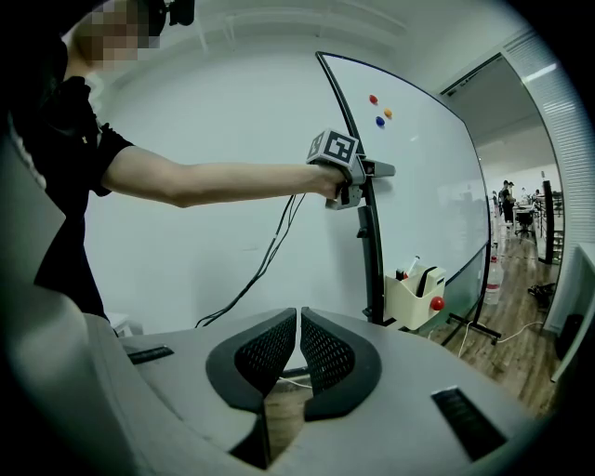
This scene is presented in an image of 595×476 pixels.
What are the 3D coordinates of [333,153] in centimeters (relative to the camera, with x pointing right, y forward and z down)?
(6.3, 22.1, -14.5)

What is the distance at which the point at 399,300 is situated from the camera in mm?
257

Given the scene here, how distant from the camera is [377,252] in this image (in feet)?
0.969

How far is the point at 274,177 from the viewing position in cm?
22.7

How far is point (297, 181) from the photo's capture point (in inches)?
9.37

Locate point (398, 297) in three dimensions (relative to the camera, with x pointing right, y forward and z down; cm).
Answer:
(22.5, 25.9, 13.4)

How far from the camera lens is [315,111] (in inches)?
12.30

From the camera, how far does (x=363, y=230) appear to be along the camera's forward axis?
29.3 cm

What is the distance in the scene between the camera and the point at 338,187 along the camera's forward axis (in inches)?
10.48

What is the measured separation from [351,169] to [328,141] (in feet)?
0.212

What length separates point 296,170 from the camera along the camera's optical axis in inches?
9.22

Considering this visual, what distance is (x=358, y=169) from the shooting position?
233 millimetres

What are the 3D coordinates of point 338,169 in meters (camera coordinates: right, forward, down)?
(0.078, 0.243, -0.126)
